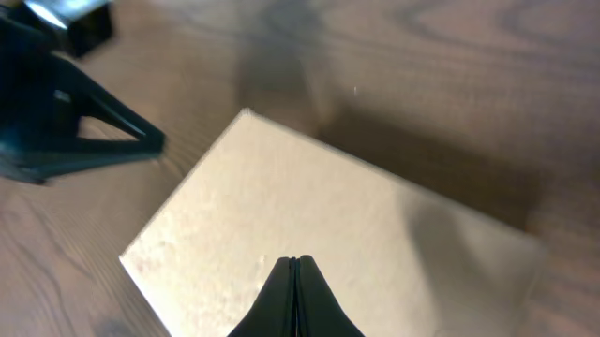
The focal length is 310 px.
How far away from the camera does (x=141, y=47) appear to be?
0.581m

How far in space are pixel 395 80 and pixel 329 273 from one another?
208 mm

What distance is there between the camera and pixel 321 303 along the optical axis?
6.2cm

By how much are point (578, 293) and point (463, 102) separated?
0.151m

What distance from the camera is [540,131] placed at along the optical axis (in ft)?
0.718

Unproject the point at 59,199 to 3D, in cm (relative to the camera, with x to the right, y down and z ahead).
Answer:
(-42.9, 5.9, 54.4)

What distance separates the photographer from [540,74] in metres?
0.230

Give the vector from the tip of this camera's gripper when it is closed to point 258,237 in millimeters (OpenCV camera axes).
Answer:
(-23, 7, 88)

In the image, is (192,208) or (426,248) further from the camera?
(192,208)

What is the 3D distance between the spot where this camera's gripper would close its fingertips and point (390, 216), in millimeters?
76

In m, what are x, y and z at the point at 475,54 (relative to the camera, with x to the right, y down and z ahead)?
(0.154, -0.097, 0.260)

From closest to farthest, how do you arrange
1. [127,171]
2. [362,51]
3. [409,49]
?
[409,49] → [362,51] → [127,171]

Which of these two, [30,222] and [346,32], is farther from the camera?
[30,222]

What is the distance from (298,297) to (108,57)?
2.457ft

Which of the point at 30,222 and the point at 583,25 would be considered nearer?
the point at 583,25

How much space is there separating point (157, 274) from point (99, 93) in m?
0.125

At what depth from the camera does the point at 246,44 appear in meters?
0.421

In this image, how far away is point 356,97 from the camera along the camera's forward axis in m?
0.305

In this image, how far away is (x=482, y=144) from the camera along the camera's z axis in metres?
0.235

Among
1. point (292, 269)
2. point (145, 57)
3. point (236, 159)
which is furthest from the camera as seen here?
point (145, 57)

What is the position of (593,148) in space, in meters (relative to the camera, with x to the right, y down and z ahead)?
(0.198, -0.012, 0.201)

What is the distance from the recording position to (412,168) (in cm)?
25.6

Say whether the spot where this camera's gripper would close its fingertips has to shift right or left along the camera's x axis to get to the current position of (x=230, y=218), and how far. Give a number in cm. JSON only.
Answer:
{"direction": "left", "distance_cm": 4.3}

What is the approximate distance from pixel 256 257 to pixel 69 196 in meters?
0.514

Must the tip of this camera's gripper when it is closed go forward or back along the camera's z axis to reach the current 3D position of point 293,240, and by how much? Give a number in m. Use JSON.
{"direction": "forward", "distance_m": 0.077}

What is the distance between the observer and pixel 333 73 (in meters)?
0.330

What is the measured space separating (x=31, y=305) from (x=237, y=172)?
0.514 meters
